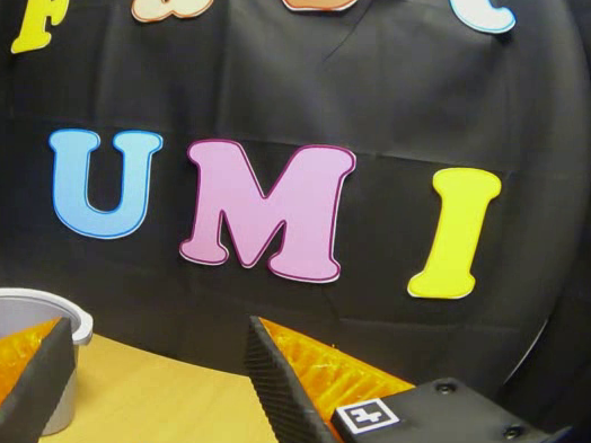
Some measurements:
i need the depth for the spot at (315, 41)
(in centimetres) 91.7 centimetres
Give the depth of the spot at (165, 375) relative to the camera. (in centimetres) 106.0 centimetres
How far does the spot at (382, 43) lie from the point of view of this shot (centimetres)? 88.2 centimetres
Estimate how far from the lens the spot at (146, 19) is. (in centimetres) 100.3 centimetres
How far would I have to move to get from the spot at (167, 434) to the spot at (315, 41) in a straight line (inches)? 50.4 inches
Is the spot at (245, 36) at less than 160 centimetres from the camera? yes
